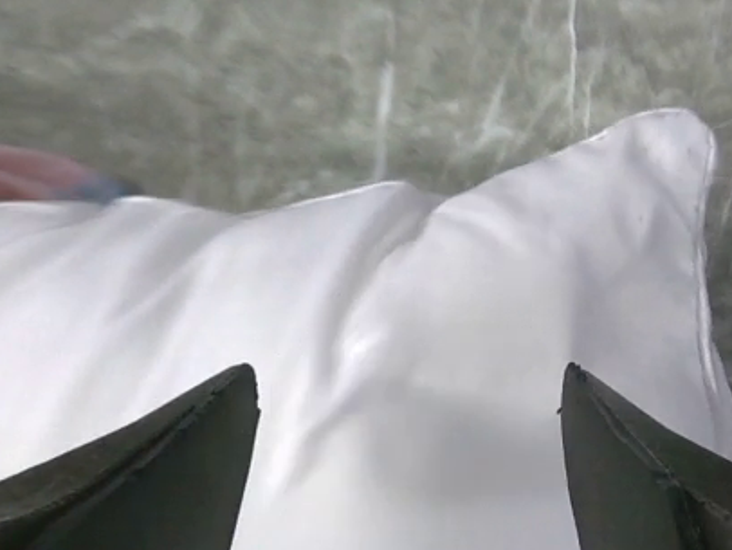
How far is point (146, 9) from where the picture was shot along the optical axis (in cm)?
45.8

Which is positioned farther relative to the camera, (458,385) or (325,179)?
(325,179)

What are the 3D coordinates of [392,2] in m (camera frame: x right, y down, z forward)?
(0.015, -0.145, 0.382)

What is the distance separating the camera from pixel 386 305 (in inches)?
7.83

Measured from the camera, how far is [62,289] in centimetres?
23.1

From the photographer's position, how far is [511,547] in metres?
0.17

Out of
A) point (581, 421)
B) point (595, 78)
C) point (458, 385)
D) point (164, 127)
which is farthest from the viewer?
point (164, 127)

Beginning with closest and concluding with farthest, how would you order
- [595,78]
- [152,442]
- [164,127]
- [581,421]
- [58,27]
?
1. [152,442]
2. [581,421]
3. [595,78]
4. [164,127]
5. [58,27]

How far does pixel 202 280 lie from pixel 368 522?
0.291ft

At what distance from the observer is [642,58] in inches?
12.69

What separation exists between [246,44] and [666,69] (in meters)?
0.24

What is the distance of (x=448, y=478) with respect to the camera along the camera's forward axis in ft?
0.59

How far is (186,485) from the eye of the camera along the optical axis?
0.361 ft

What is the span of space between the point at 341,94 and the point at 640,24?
0.16 meters

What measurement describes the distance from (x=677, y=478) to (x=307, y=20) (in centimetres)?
36.9

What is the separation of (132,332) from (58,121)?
322 millimetres

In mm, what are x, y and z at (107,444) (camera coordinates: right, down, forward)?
(-37, 24, 103)

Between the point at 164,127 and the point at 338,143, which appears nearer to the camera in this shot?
the point at 338,143

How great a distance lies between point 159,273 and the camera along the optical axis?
0.23 m

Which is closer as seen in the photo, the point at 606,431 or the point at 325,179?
the point at 606,431

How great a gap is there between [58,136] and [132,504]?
0.45 m

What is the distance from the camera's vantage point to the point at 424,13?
1.225 feet

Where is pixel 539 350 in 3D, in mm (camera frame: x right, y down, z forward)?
(47, 21, 189)
